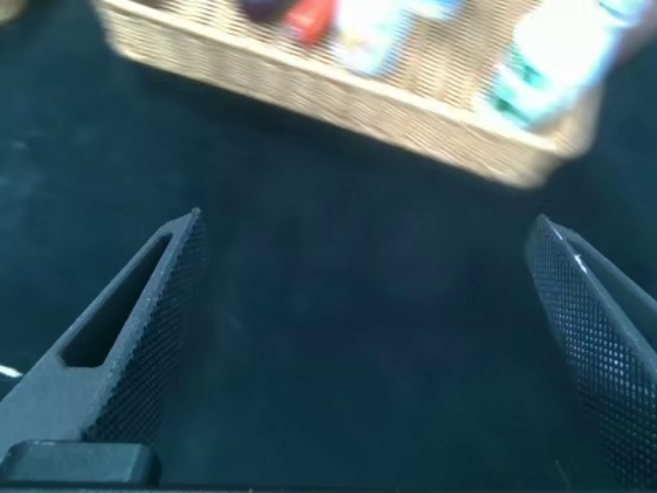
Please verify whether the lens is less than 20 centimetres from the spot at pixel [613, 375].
yes
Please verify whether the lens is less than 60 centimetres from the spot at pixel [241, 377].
yes
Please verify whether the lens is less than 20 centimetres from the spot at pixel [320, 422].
no
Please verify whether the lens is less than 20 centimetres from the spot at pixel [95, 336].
yes
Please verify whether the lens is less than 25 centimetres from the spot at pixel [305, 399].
no
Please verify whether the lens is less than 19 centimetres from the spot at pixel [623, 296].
yes
